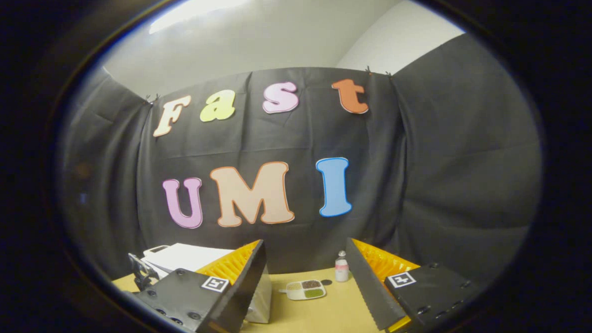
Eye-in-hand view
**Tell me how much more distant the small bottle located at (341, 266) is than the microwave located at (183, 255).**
About 0.144 m.

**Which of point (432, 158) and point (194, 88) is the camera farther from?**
Point (194, 88).

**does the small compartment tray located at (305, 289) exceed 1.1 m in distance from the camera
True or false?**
False.

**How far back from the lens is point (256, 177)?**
About 0.716 m.

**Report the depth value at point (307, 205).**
About 0.718 m.

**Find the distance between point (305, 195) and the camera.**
About 0.723 m.

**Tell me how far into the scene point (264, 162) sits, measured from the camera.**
About 0.730 m.

